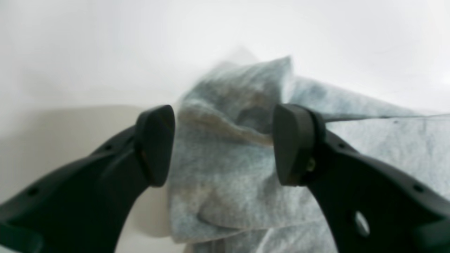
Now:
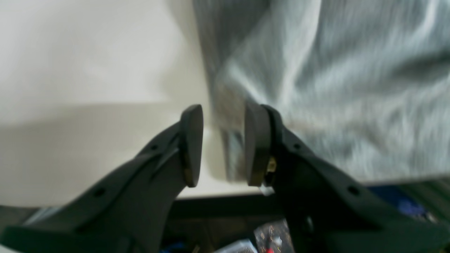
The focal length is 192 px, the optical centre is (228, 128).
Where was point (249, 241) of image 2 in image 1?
out of view
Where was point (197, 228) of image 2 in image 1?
out of view
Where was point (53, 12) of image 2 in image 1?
out of view
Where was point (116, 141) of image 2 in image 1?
out of view
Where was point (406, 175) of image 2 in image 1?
out of view
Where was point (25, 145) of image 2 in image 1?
out of view
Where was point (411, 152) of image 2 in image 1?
out of view
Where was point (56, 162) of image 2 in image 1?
out of view
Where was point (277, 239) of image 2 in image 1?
out of view
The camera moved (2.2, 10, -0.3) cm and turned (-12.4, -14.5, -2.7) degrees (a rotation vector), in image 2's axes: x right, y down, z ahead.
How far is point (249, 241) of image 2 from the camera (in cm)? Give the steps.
Match in image 1: out of view, so can't triangulate
Depth by eye ≈ 52.9 cm
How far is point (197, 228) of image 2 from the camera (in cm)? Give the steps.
Match in image 1: out of view, so can't triangulate
Depth by eye ≈ 52.4 cm
